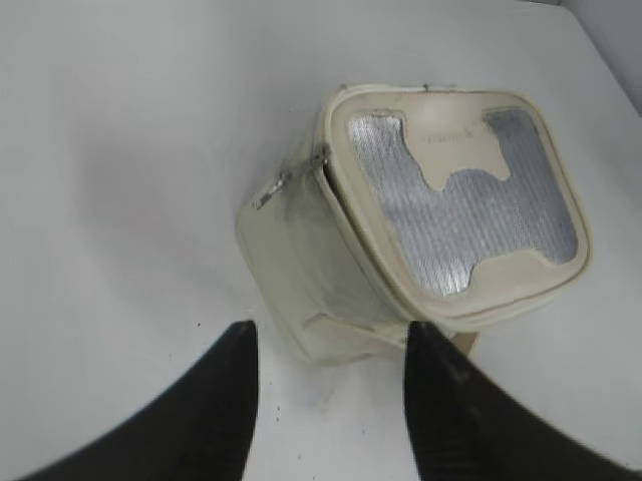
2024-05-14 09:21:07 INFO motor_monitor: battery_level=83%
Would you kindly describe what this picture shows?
A beige, boxy bag-like item with a grey mesh-like panel on its lid rests on a pale grey surface, with two dark gripper fingers at the bottom of the view.
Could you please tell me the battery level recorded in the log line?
The recorded battery level is 83%.
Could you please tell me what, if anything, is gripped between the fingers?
Nothing appears to be gripped.
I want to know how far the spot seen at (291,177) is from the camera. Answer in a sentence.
I'd estimate 27.7 centimetres.
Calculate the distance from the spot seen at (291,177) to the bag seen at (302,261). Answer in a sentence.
I'd say 5.1 centimetres.
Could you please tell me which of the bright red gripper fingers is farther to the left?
Neither gripper finger is bright red; both are dark or black.
